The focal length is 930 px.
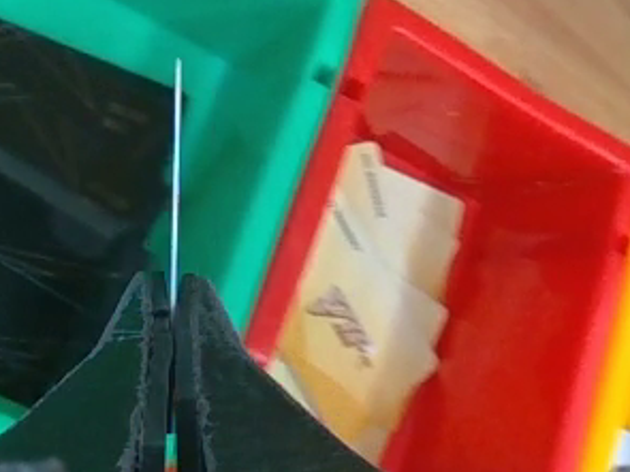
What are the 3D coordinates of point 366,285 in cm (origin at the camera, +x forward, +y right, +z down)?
(35.3, 1.8, 1.8)

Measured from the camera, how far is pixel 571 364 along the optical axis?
312 millimetres

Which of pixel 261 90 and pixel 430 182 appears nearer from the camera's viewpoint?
pixel 261 90

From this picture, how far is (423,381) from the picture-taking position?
0.36m

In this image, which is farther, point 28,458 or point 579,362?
point 579,362

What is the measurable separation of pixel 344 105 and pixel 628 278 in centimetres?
11.7

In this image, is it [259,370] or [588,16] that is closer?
[259,370]

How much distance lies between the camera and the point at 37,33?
308 mm

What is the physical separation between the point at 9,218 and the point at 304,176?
102 millimetres

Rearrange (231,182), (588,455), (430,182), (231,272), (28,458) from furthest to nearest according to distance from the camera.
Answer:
(430,182), (588,455), (231,182), (231,272), (28,458)

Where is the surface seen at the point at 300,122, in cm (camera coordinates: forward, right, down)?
(26.8, -0.5, -3.3)

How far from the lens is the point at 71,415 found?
3.46 inches

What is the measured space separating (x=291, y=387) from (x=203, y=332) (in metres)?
0.22

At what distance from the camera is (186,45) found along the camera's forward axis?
0.33 metres

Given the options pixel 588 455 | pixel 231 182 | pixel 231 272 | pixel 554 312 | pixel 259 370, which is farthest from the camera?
pixel 554 312

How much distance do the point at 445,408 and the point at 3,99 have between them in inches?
7.62

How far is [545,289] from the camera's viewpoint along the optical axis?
1.110 feet

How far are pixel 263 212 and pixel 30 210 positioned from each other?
0.292ft

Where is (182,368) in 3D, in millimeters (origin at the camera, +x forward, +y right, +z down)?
(104, -15, 15)

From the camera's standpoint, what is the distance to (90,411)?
8.9 centimetres

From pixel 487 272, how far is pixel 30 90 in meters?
0.18

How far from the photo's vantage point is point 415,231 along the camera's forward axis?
372 mm

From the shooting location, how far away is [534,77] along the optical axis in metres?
0.42
